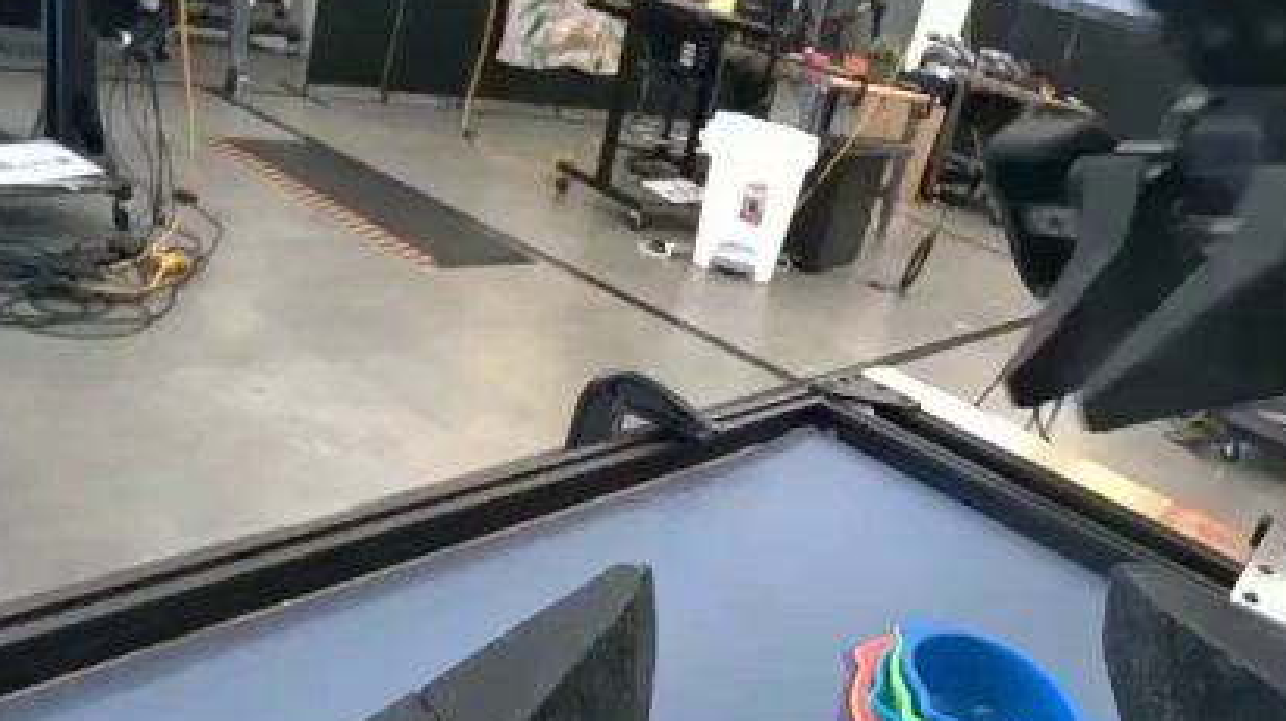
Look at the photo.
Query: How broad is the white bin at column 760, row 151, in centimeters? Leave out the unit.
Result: 36.1
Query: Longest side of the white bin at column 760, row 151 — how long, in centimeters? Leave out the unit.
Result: 60.1
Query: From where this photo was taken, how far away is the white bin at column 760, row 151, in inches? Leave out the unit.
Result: 155.8
